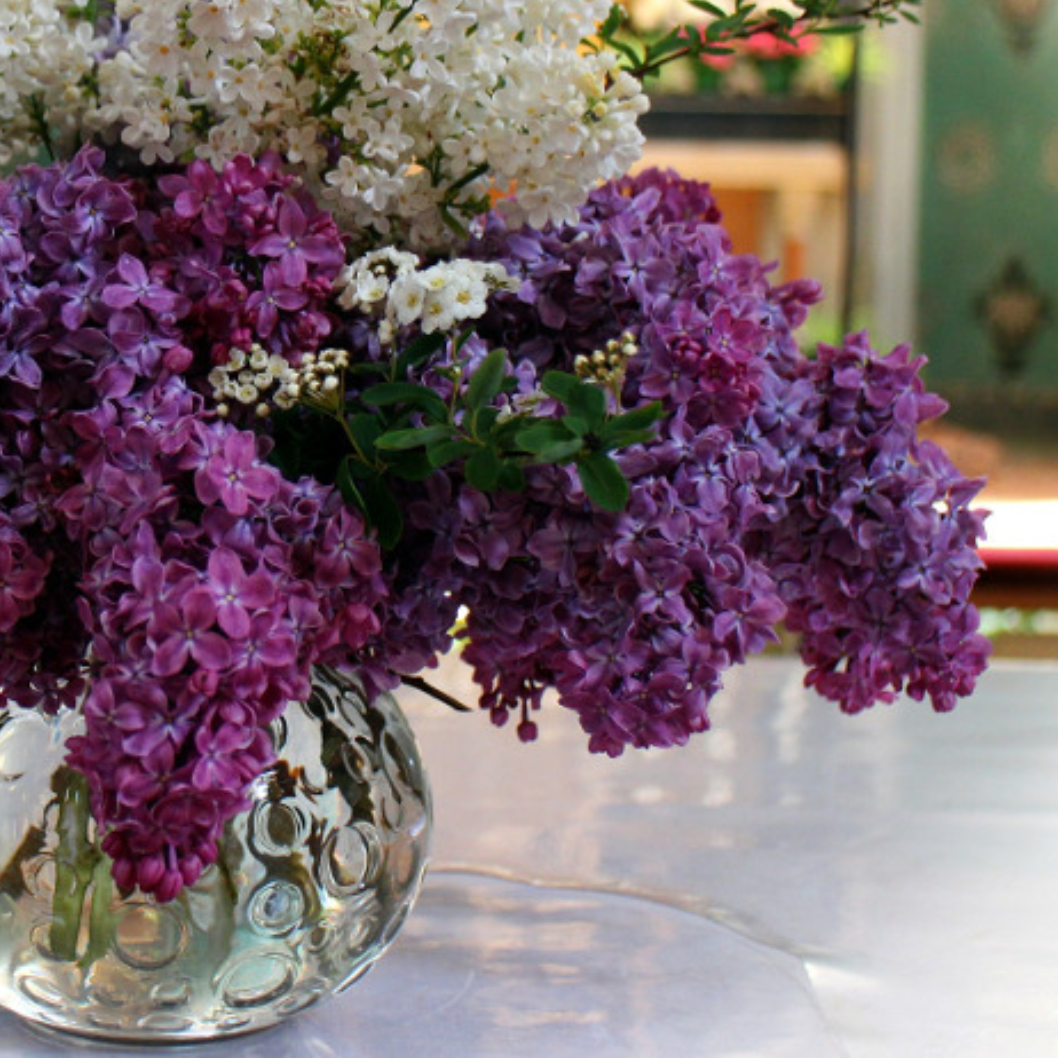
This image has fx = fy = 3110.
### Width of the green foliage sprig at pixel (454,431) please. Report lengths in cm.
6.2 cm.

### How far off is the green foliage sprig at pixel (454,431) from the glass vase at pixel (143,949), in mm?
207 mm.

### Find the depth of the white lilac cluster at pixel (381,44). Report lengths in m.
0.938 m.

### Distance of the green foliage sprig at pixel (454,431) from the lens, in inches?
35.6 in.

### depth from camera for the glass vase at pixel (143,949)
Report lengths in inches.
38.9 in.

